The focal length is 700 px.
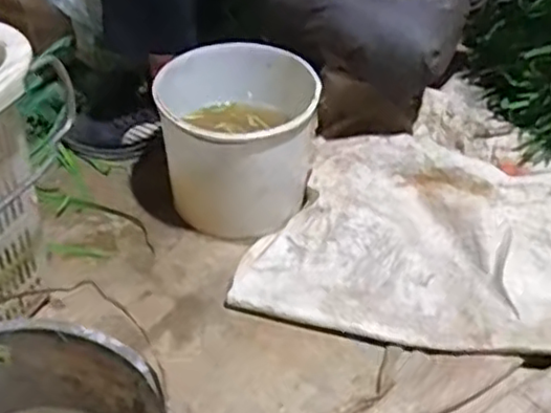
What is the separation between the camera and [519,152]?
3.805ft

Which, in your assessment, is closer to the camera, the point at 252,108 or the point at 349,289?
the point at 349,289

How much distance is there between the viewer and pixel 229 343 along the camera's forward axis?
2.939 feet

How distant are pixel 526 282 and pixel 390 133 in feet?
1.009

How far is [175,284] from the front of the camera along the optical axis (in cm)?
95.9

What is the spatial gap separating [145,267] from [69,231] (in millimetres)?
145

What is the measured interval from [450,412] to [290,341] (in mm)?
210

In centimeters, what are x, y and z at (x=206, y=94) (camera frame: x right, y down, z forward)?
(-10.8, -17.5, 110.3)

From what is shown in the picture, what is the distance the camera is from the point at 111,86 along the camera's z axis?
3.932 ft

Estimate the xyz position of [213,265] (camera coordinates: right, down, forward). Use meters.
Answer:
(-0.088, 0.083, 0.989)

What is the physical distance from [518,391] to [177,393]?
400 millimetres

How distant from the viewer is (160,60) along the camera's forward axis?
1.044 m

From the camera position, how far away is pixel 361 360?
34.72 inches

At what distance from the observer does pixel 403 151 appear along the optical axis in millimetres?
1079

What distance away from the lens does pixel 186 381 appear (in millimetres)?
856

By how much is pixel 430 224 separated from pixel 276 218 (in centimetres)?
22.3

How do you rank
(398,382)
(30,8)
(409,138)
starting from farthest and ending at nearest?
(30,8) > (409,138) > (398,382)

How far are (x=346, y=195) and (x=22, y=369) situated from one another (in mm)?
529

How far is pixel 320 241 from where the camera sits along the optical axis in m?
0.993

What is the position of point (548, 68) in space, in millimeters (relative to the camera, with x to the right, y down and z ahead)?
(418, -211, 1091)

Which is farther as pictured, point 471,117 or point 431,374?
point 471,117

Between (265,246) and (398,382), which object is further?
(265,246)

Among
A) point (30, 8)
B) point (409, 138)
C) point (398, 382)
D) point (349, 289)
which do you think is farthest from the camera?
point (30, 8)
